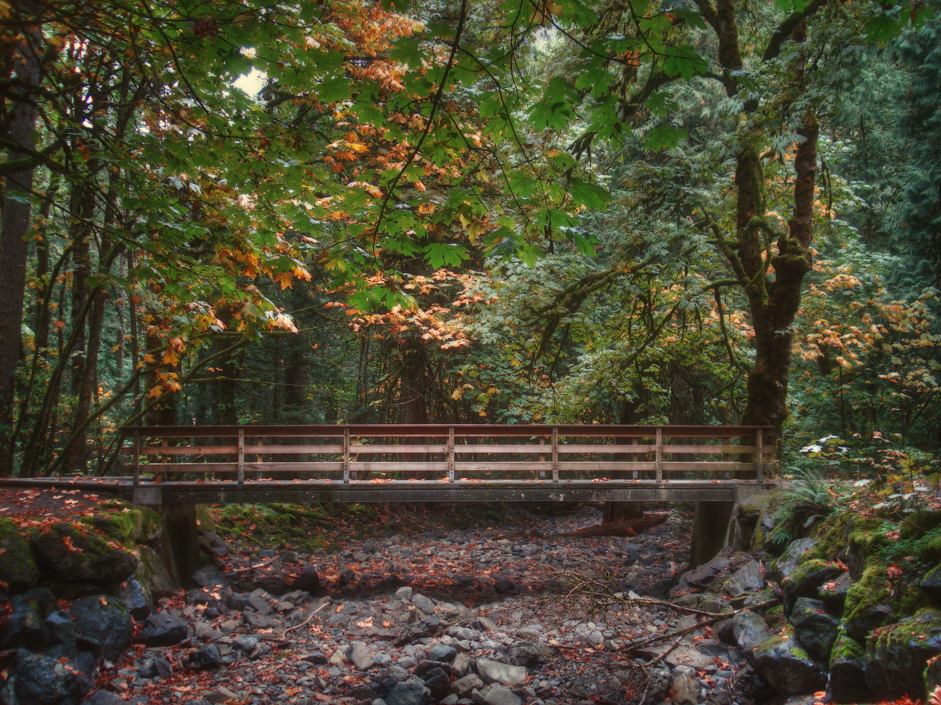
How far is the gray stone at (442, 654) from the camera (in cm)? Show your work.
Edge pixels: (429, 651), (455, 655)
True span ≈ 28.5 cm
Apparent span = √((455 - 429)² + (655 - 651)²) = 26 px
Focal length ≈ 540 px
Distance = focal length × true span / apparent span = 540 × 28.5 / 26 = 591.9 cm
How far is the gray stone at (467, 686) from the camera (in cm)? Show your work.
Edge pixels: (454, 693), (475, 674)
True span ≈ 27.5 cm
Apparent span = √((475 - 454)² + (693 - 674)²) = 28 px
Distance = focal length × true span / apparent span = 540 × 27.5 / 28 = 530.4 cm
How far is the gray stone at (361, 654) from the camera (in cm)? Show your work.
Edge pixels: (361, 642), (361, 670)
True span ≈ 31.4 cm
Apparent span = 670 - 642 = 28 px
Distance = focal length × true span / apparent span = 540 × 31.4 / 28 = 605.6 cm
